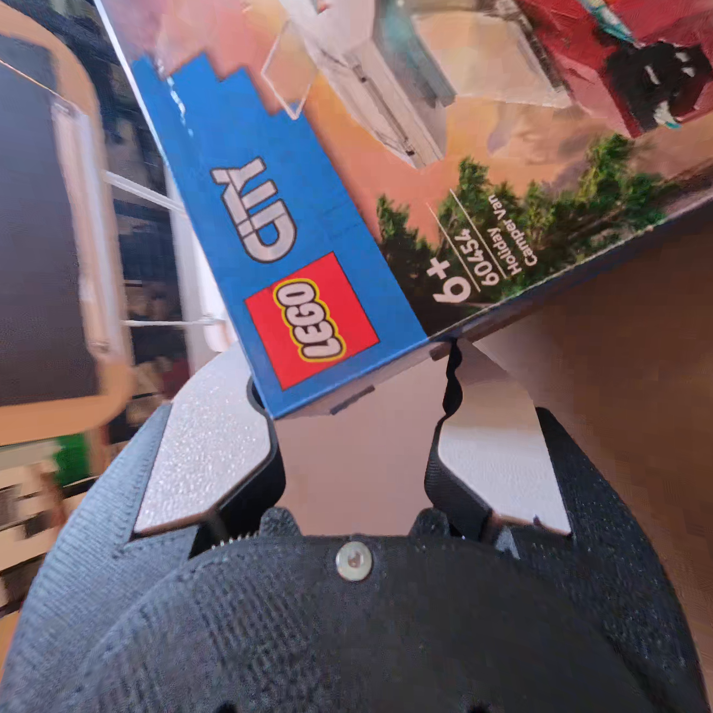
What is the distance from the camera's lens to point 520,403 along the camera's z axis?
8.9 centimetres

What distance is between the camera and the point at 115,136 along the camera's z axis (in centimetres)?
173.9

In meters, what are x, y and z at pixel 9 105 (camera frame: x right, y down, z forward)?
(-0.267, -0.193, 0.230)

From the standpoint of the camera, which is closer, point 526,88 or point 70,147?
point 526,88

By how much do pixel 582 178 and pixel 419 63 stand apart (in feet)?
0.174

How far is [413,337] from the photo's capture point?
76 millimetres

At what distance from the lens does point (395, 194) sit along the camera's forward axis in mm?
78

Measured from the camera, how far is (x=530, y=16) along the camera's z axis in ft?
0.266

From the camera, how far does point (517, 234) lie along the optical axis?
0.234 feet

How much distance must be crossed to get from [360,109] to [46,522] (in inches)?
73.88

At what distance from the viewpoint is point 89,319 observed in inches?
10.22

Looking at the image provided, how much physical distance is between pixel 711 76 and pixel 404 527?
317mm

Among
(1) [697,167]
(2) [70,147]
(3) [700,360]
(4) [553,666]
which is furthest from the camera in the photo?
(2) [70,147]

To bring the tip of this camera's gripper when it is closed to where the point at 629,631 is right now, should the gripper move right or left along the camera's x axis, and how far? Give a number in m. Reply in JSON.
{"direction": "right", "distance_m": 0.042}

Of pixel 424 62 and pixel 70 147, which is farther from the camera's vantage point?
pixel 70 147

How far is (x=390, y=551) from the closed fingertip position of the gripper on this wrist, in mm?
102

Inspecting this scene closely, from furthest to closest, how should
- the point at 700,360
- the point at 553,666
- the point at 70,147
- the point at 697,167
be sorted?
1. the point at 70,147
2. the point at 700,360
3. the point at 697,167
4. the point at 553,666

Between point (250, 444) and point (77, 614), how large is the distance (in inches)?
1.48

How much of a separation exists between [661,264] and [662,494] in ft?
0.423

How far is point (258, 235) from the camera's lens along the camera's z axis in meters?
0.084

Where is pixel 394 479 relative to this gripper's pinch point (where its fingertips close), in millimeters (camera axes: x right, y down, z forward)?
(37, 127, 143)

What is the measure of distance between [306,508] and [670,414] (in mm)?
356

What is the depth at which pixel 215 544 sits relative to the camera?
6.3cm

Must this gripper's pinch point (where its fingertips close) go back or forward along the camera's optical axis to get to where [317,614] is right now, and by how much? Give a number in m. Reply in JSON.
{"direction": "back", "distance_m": 0.100}

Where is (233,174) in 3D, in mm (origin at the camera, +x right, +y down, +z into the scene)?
(-35, -52, 86)

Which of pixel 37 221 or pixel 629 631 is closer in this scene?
pixel 629 631

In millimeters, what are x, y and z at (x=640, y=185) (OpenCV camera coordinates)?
(66, -40, 70)
